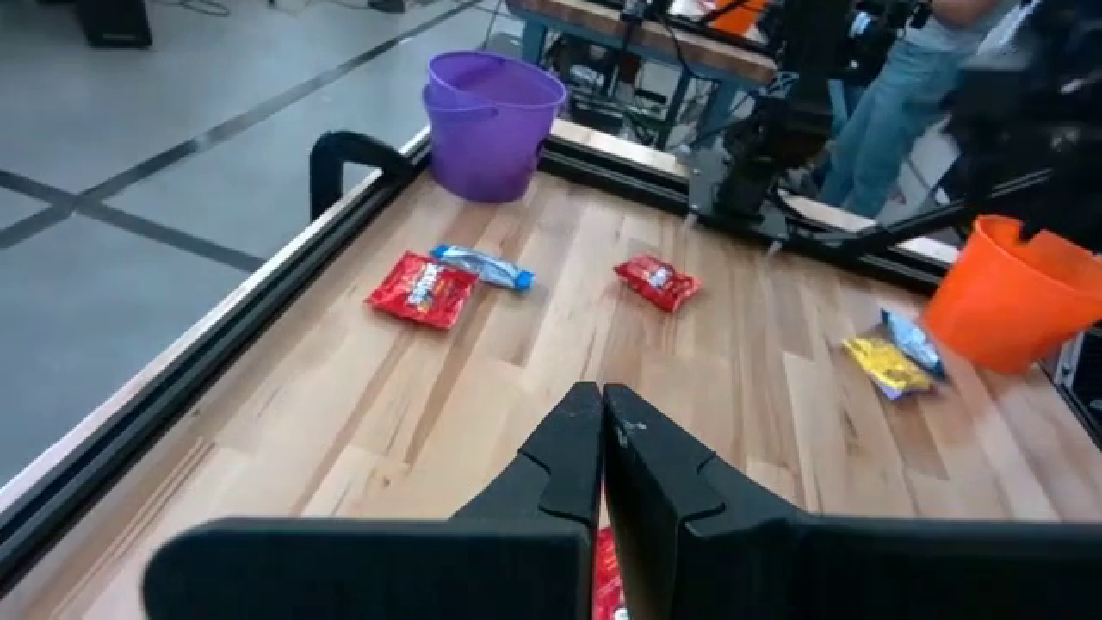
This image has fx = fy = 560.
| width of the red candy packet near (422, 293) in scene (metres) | 0.07 |
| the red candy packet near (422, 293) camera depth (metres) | 0.45 |
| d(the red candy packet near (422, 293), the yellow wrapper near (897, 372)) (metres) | 0.45 |
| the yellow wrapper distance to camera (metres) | 0.53 |
